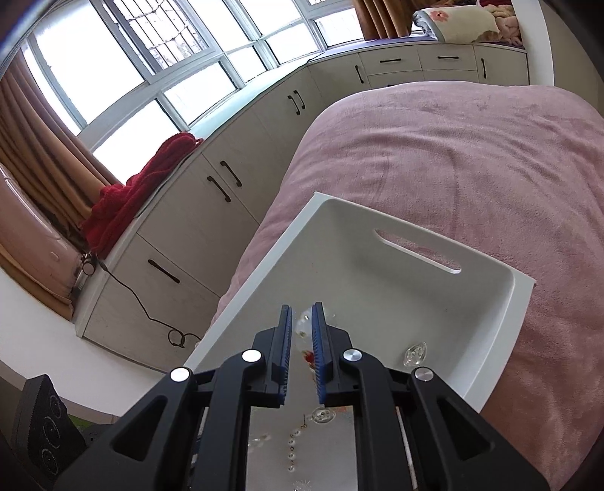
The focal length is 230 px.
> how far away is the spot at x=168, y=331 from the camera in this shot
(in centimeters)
64.1 cm
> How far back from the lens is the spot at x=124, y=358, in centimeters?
49.8 cm
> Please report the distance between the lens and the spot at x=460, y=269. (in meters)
0.136 m
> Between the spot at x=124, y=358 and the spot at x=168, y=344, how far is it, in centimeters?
17.1 cm
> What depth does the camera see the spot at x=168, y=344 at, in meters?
0.636 m
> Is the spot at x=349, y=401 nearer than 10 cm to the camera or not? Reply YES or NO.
YES
